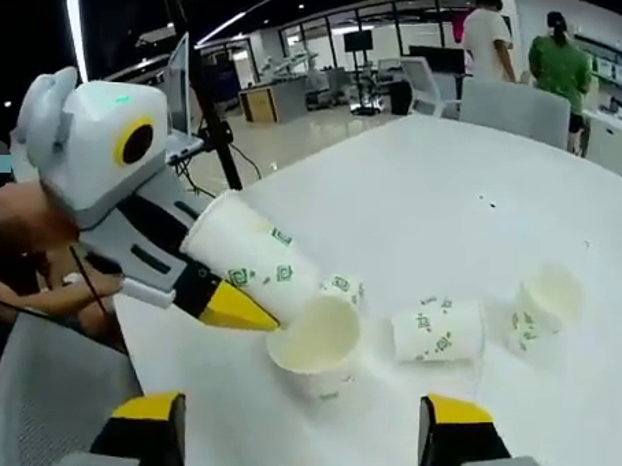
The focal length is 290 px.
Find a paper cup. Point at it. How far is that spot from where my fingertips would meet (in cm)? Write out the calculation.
Where the fingertips would meet: pixel (324, 375), depth ≈ 12.8 cm
Paper cup: pixel (230, 236), depth ≈ 16.9 cm
Forward = object depth - fingertip depth = 16.9 - 12.8 = 4.1 cm
Right of the fingertips ≈ -5.3 cm
Down from the fingertips ≈ -6.8 cm
Total distance = √(forward² + right² + down²) = √(4.1² + (-5.3)² + (-6.8)²) = 9.5 cm
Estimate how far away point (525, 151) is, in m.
0.617
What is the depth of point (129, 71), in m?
4.078
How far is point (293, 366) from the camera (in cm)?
18.7
